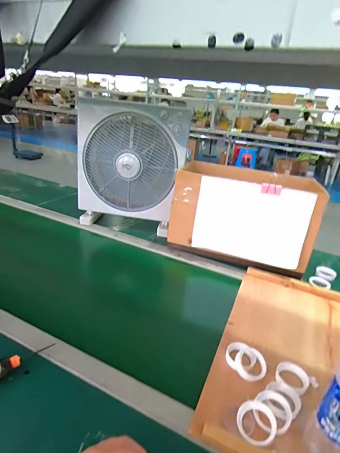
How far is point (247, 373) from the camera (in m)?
0.49
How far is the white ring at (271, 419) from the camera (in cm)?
40.0
